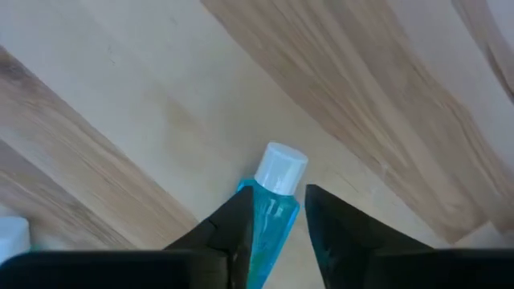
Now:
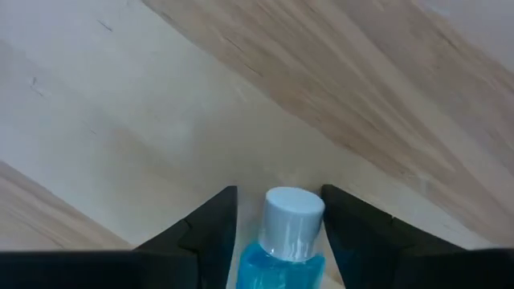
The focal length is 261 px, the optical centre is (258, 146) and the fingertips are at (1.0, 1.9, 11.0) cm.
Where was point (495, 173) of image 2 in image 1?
[434, 172]
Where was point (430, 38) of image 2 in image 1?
[406, 69]
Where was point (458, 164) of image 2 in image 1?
[410, 161]
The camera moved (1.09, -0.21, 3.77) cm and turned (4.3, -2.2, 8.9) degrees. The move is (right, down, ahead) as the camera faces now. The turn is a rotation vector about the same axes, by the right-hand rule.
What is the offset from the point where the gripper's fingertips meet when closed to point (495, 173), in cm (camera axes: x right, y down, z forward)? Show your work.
Match in image 1: (434, 172)
Lens distortion: small
Without the rotation = (434, 172) rotated by (-4.3, 2.2, -8.9) degrees = (454, 163)
Disparity in x = 454 - 495 = -41 px
Pixels from centre = 454 - 258 = 196 px
Depth = (focal length * move right - pixels from centre * move ahead) / disparity = (261 * 1.09 - 196 * 3.77) / (-41) = (284.49 - 738.92) / (-41) = -454.43 / (-41) = 11.1 cm
Right of the camera = (x - centre x) * depth / focal length = (495 - 258) * 11.1 / 261 = 10.1 cm
Down from the camera = (y - centre y) * depth / focal length = (173 - 146) * 11.1 / 261 = 1.1 cm
From the fingertips = (right, down, depth) - fingertips = (10.1, 1.1, 11.1) - (1.0, 1.9, 11.0) = (9.1, -0.8, 0.1) cm
Would the fingertips close on that exact spot? no
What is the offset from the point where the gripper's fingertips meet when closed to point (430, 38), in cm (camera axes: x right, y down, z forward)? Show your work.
Match in image 1: (406, 69)
Lens distortion: small
Without the rotation = (406, 69) rotated by (-4.3, 2.2, -8.9) degrees = (404, 66)
Disparity in y = 66 - 38 = 28 px
Pixels from centre = 66 - 146 = -80 px
Depth = (focal length * move down - pixels from centre * move ahead) / disparity = (261 * (-0.21) - (-80) * 3.77) / 28 = (-54.81 - (-301.6)) / 28 = 246.79 / 28 = 8.8 cm
Right of the camera = (x - centre x) * depth / focal length = (430 - 258) * 8.8 / 261 = 5.8 cm
Down from the camera = (y - centre y) * depth / focal length = (38 - 146) * 8.8 / 261 = -3.6 cm
From the fingertips = (right, down, depth) - fingertips = (5.8, -3.6, 8.8) - (1.0, 1.9, 11.0) = (4.8, -5.5, -2.2) cm
Would the fingertips close on that exact spot? no
